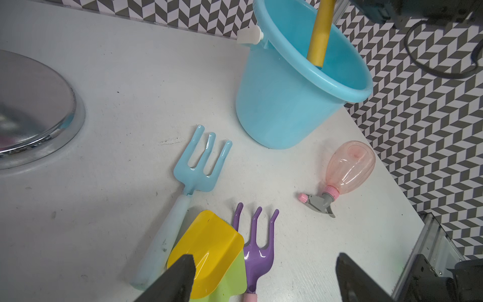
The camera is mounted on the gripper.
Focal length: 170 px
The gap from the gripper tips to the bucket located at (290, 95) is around 208 mm.
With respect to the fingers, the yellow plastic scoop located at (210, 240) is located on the left.
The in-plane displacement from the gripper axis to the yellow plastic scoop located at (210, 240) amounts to 57 mm to the left and 104 mm down.
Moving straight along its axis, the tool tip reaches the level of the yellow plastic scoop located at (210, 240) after 93 mm.
